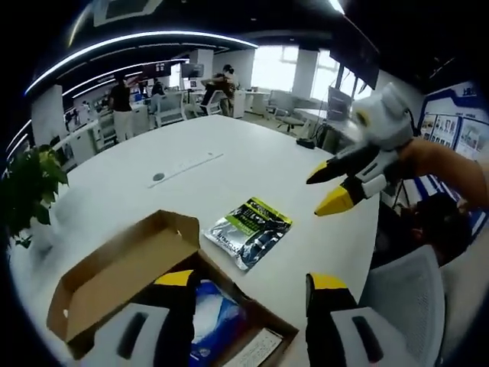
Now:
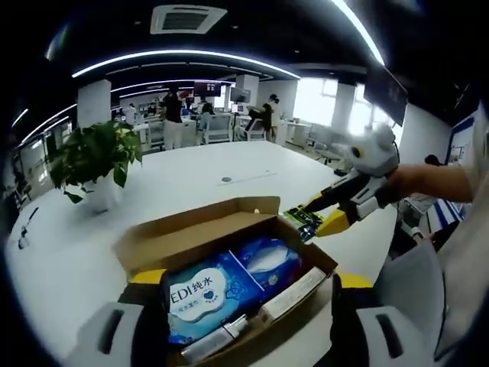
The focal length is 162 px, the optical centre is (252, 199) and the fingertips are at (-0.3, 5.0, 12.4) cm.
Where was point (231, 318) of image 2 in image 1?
out of view
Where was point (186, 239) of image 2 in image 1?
[110, 289]
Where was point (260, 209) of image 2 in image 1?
[181, 232]
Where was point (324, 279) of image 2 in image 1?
[279, 346]
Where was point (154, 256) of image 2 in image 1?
[85, 318]
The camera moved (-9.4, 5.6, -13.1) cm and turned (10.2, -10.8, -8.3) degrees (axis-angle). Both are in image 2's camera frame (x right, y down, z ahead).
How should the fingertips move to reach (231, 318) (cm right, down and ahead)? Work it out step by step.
Same point in image 1: out of view, so can't triangulate
Depth ≈ 18.3 cm
Right of the camera ≈ -3.0 cm
Down from the camera ≈ 16.9 cm
From the fingertips = (right, down, depth) - fingertips = (-3.0, 16.9, 18.3) - (-0.3, 5.0, 12.4) = (-2.7, 11.9, 5.9) cm
Between the fingers? no
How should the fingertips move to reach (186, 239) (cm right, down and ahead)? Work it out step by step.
Same point in image 1: (110, 289)
Lens distortion: too large to triangulate
Depth ≈ 27.4 cm
Right of the camera ≈ -12.0 cm
Down from the camera ≈ 7.4 cm
From the fingertips = (right, down, depth) - fingertips = (-12.0, 7.4, 27.4) - (-0.3, 5.0, 12.4) = (-11.7, 2.4, 15.0) cm
Between the fingers? no
